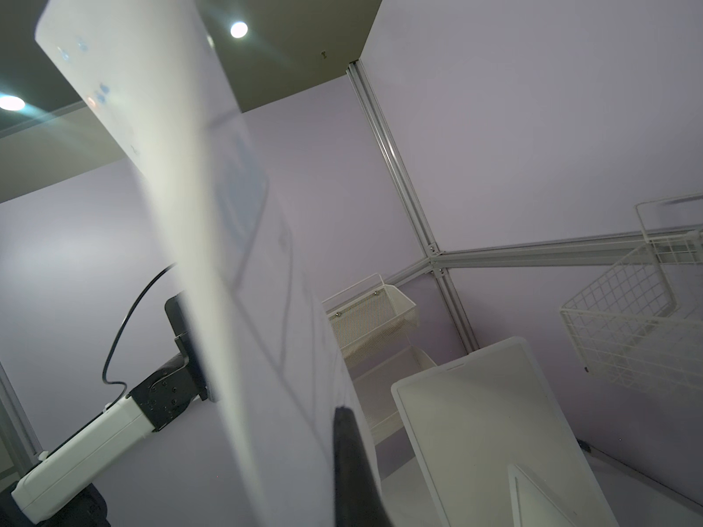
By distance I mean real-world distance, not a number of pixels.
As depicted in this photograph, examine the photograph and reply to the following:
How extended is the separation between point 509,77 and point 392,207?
0.404m

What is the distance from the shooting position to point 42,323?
600mm

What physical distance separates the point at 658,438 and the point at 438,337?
42.8cm

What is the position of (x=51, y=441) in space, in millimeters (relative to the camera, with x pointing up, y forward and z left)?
(-360, 601, 651)

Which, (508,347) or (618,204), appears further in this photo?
(508,347)

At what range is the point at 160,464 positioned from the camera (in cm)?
66.3

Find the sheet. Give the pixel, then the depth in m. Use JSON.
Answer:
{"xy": [207, 229], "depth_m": 0.050}

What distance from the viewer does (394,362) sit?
784 mm

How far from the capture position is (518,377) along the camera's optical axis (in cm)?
48.2

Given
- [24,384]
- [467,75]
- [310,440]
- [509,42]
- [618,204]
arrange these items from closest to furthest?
[310,440], [618,204], [509,42], [467,75], [24,384]

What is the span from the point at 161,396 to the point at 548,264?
0.596 metres

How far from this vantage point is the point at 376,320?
0.768 m

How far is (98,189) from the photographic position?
63.3 cm

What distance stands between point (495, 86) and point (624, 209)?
0.799ft

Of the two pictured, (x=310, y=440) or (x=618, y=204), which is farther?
(x=618, y=204)

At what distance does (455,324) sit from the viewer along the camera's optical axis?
854mm

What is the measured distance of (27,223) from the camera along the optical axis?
59.6 centimetres

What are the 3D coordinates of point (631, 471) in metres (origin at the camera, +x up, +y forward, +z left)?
(-0.334, 0.553, -0.479)
